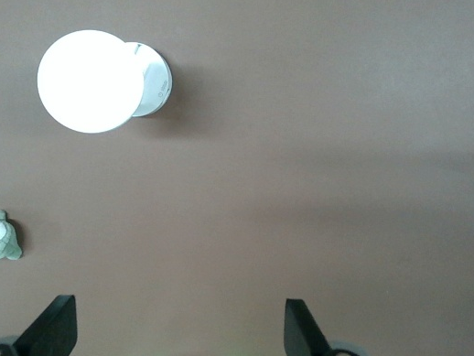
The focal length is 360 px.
Am I supposed to move up or down in my camera frame to point at the white lamp @ (100, 80)?
up
How far must I push the gripper forward so the fingertips line up with the white lamp @ (100, 80)? In centimeters, please. Just the number.
24.4
Can you confirm the white lamp @ (100, 80) lies to the right of the end effector?
no
